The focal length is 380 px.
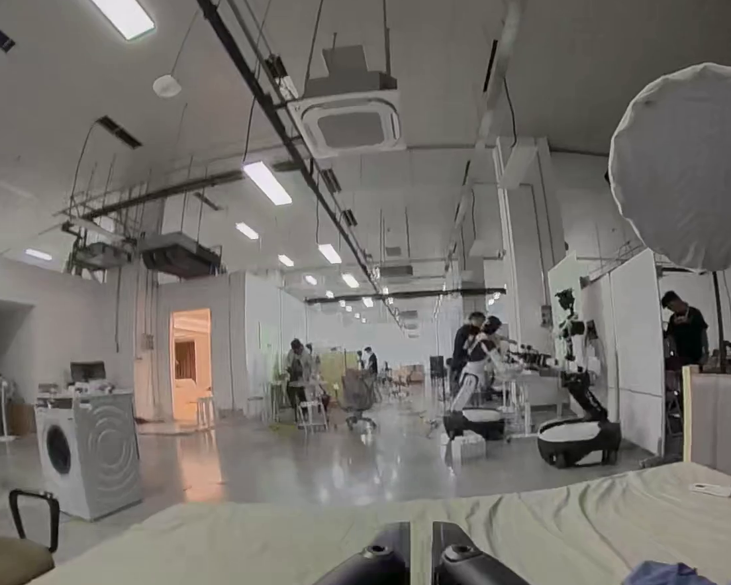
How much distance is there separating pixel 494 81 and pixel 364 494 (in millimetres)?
4803

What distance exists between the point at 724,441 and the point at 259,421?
6984 mm

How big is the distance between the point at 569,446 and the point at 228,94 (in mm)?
6495

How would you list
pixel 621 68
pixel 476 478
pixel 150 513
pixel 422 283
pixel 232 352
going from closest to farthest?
1. pixel 150 513
2. pixel 476 478
3. pixel 621 68
4. pixel 232 352
5. pixel 422 283

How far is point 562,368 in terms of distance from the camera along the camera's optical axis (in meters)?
2.736

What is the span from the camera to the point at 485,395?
4437 millimetres

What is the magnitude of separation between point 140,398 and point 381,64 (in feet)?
23.852

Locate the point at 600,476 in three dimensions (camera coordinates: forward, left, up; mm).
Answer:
(2166, -1722, -1312)

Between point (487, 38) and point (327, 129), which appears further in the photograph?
point (487, 38)

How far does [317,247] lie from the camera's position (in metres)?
8.391

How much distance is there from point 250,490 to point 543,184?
21.803ft

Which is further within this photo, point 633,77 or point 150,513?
point 633,77

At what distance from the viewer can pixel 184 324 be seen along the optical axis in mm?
7658

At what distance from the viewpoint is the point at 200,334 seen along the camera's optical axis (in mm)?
7661

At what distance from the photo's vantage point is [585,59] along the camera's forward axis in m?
4.300

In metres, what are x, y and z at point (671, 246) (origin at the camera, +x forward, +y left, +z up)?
(1.172, -1.195, 0.242)

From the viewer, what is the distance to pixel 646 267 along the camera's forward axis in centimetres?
255.6

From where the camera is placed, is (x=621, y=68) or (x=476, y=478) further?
(x=621, y=68)

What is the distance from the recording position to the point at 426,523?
0.910 metres

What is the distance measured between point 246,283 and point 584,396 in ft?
21.397

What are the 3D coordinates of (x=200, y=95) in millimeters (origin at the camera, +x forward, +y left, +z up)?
(5278, 2678, 3213)

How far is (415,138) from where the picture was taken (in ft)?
22.530

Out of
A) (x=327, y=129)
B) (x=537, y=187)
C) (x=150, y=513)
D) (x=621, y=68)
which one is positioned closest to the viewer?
(x=150, y=513)
